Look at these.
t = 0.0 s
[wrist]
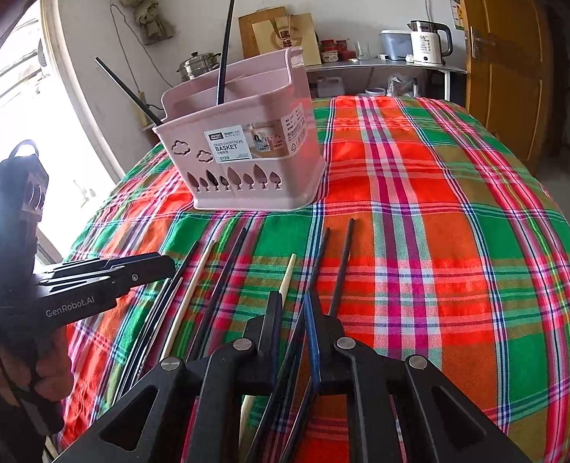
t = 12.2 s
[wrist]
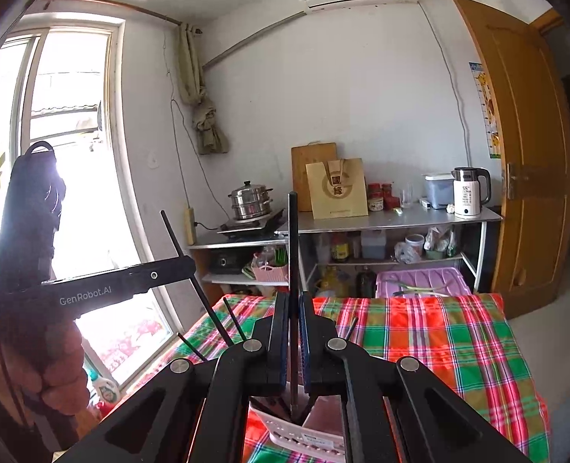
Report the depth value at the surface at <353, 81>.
123 cm.
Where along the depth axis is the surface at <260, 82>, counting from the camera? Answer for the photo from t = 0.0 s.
18 cm.
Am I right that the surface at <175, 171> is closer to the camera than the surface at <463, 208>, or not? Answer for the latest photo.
No.
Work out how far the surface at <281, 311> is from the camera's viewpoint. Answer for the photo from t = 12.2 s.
10 cm.
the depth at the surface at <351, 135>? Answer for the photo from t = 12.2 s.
136 cm.
